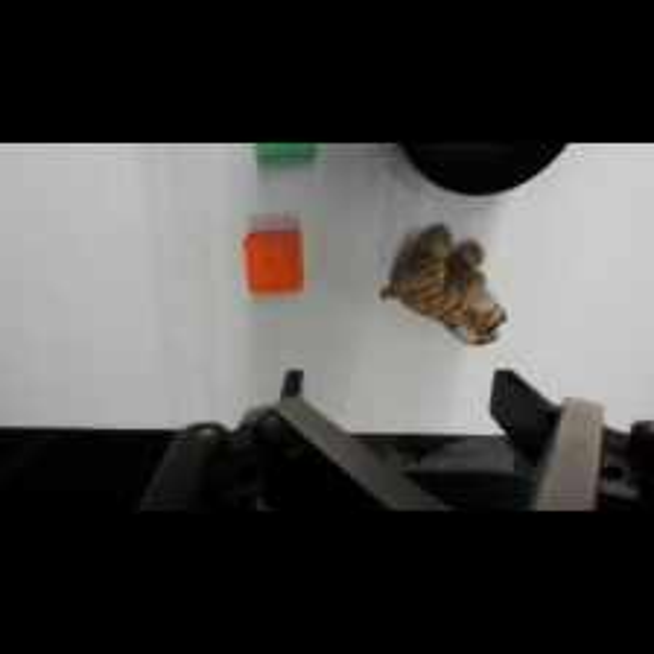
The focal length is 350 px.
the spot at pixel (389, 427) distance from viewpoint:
19.8 in
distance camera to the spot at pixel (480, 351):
18.2 in
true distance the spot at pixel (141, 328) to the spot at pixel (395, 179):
13.5 in
